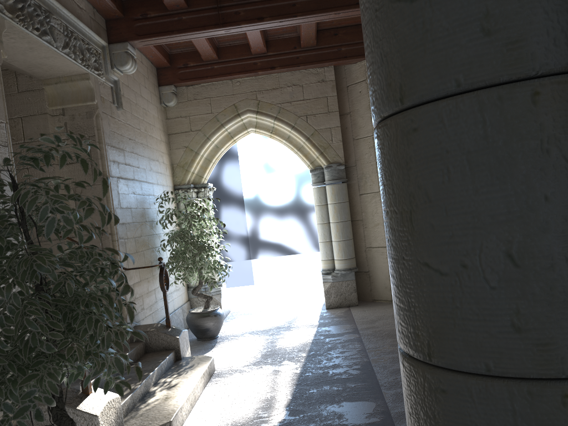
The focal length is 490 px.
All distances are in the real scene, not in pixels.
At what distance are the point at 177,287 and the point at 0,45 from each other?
134 inches

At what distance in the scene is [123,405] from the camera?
2.97 metres

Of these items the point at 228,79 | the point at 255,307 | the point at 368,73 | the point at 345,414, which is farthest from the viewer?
the point at 255,307

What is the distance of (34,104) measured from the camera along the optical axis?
3987mm

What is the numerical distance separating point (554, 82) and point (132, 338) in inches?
164

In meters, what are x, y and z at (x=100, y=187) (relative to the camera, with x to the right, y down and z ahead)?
(-1.52, -0.40, 4.08)

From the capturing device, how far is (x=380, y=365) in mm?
3713

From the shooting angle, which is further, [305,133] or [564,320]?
[305,133]

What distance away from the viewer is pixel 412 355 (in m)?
0.47

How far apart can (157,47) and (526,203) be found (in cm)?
566

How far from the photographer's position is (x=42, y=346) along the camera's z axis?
160cm

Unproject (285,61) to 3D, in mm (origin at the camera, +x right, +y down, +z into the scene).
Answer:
(16, -2068, 5839)

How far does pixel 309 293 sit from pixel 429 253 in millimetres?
7070

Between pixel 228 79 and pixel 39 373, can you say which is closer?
pixel 39 373

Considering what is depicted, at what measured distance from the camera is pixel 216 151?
20.4 ft

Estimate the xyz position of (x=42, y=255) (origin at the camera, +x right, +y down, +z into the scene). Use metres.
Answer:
(-0.77, 0.06, 1.56)

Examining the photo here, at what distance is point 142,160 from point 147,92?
0.92 metres

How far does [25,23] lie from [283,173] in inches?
202

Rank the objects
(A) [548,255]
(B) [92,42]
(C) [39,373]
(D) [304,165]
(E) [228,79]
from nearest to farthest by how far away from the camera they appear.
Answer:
(A) [548,255], (C) [39,373], (B) [92,42], (E) [228,79], (D) [304,165]

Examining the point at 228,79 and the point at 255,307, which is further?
the point at 255,307

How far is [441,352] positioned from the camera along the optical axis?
43 centimetres

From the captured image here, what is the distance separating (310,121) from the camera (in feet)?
19.6

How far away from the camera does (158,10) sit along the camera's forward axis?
4407 millimetres
